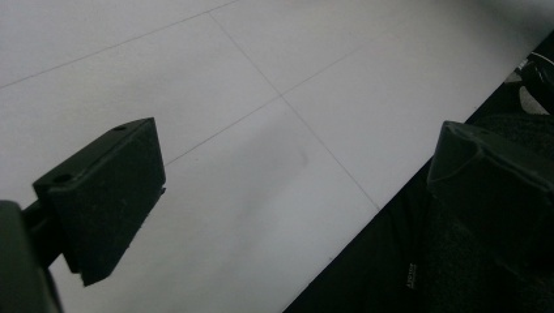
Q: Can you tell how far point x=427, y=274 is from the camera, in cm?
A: ~22.3 centimeters
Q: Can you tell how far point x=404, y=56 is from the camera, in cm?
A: ~26.0 centimeters
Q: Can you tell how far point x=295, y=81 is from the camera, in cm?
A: ~21.8 centimeters
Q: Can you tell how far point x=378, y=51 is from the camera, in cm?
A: ~25.4 centimeters
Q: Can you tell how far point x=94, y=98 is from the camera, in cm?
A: ~17.5 centimeters
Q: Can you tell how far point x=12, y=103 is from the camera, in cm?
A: ~16.2 centimeters
